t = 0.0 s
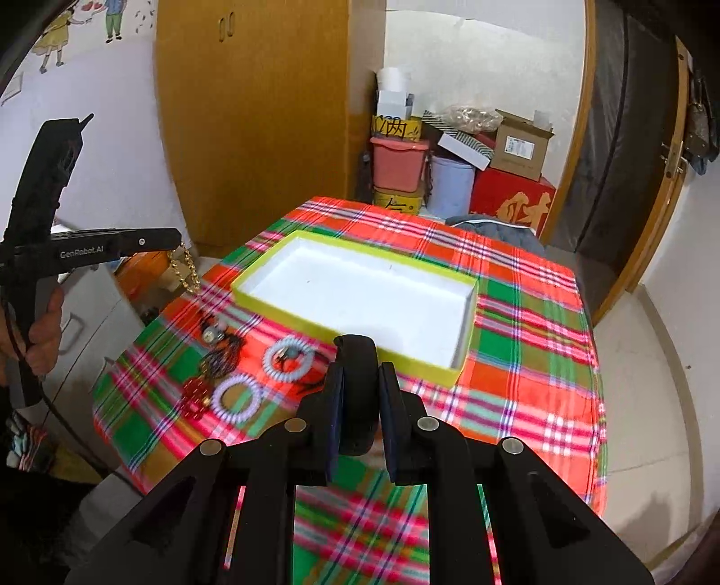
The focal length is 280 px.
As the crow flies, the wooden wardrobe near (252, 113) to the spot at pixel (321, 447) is 97 centimetres.
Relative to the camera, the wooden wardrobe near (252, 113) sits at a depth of 70 centimetres.
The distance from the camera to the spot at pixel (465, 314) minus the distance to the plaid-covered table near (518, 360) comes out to 5 centimetres.
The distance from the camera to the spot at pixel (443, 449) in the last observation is 6 centimetres.
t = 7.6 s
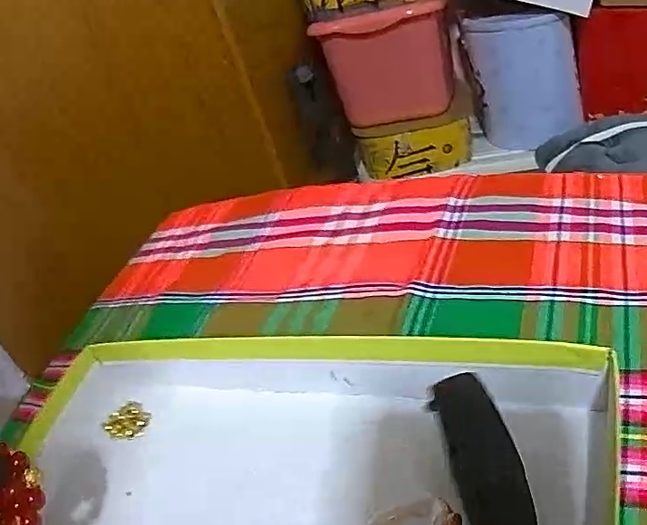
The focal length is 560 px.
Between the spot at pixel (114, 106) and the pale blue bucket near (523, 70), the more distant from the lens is the pale blue bucket near (523, 70).
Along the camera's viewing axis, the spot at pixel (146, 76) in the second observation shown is 72 centimetres out.
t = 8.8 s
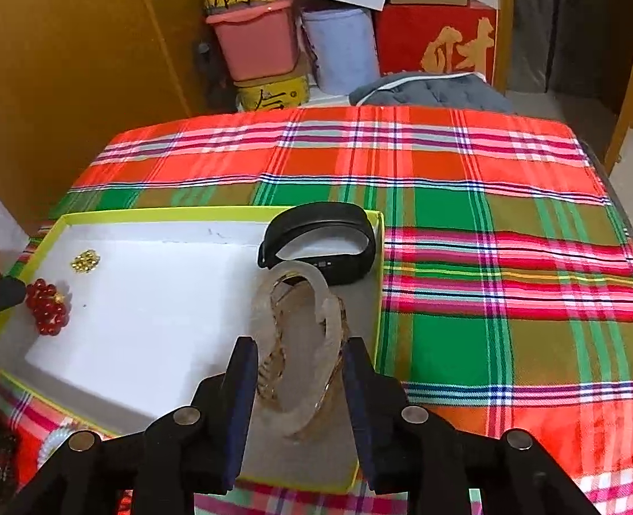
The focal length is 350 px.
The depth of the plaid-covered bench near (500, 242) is 22 centimetres.
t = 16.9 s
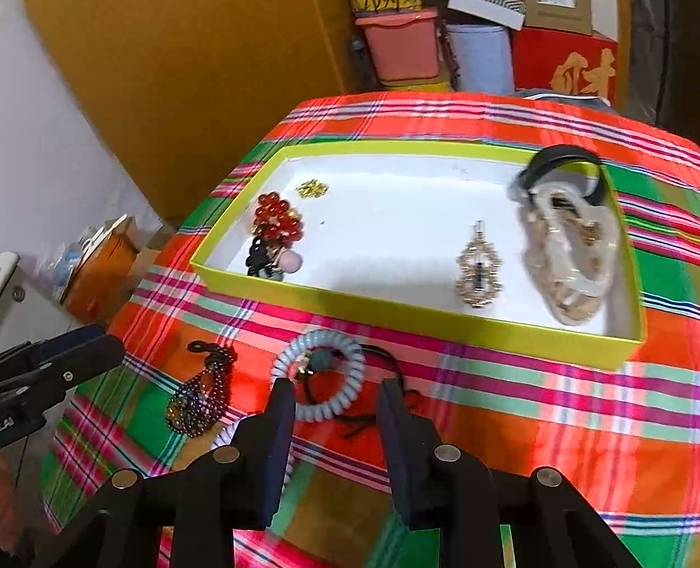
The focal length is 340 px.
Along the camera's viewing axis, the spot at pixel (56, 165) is 72 centimetres out.
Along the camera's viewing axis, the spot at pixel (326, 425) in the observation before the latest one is 16 centimetres out.
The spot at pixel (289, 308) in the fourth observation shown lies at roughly 22 centimetres from the camera.
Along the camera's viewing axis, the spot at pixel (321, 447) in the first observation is 7 centimetres out.
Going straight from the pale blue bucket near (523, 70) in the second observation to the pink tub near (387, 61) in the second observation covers 23 centimetres.
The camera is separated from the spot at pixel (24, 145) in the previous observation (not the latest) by 68 centimetres.
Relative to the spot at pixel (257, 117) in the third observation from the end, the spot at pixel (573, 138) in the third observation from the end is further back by 11 centimetres.
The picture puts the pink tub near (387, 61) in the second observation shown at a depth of 88 centimetres.
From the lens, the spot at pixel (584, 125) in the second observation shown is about 86 centimetres away.
